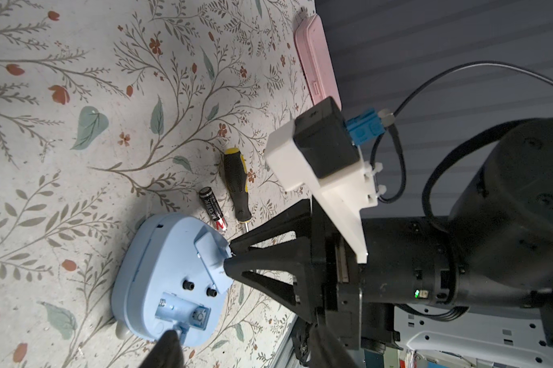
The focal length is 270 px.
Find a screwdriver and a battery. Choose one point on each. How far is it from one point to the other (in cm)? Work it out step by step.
Screwdriver: pixel (234, 167), depth ≈ 29.1 cm
Battery: pixel (207, 197), depth ≈ 27.1 cm
Gap across the image ≈ 3.9 cm
Depth gap = 29.1 − 27.1 = 2.0 cm
Distance = √(gap across the image² + depth gap²) = √(3.9² + 2.0²) = 4.4 cm
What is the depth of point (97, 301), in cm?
18.9
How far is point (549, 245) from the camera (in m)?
0.110
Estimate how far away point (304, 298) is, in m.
0.191
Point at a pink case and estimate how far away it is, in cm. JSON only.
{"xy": [309, 33], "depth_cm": 46.4}
